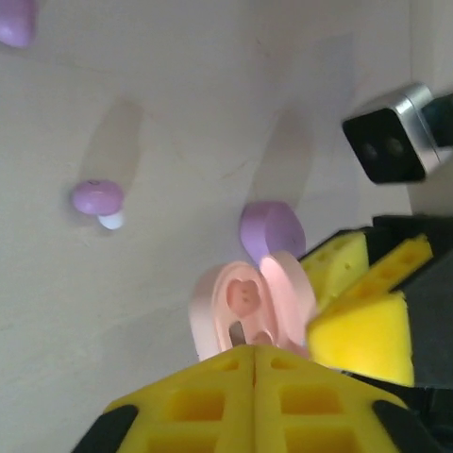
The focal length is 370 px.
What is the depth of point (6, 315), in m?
0.141
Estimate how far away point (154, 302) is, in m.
0.198
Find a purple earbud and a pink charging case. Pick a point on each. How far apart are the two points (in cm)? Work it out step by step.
Purple earbud: at (100, 198), depth ≈ 15.6 cm
Pink charging case: at (243, 306), depth ≈ 14.9 cm
Difference in the image plane ≈ 7.4 cm
Depth difference = 15.6 - 14.9 = 0.7 cm
Total distance = √(difference in the image plane² + depth difference²) = √(7.4² + 0.7²) = 7.4 cm
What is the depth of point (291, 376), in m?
0.074
